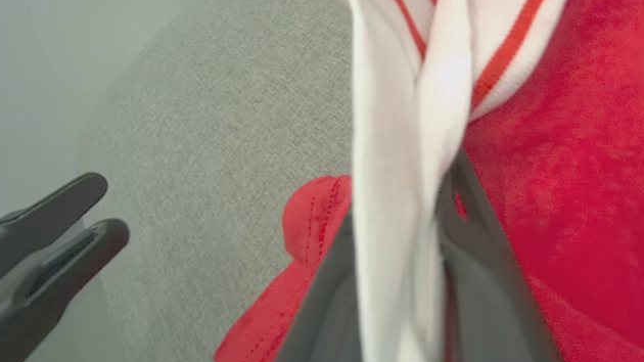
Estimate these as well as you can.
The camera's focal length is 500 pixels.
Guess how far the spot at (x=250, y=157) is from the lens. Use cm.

26.9 cm.

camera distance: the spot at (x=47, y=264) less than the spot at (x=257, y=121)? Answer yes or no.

Yes.

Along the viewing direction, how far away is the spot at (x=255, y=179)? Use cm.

25.9 cm.

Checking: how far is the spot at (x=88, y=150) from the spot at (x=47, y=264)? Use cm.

26.0 cm.

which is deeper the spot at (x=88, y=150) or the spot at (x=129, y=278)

The spot at (x=88, y=150).

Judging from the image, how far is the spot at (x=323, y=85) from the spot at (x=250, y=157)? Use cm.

5.3 cm.

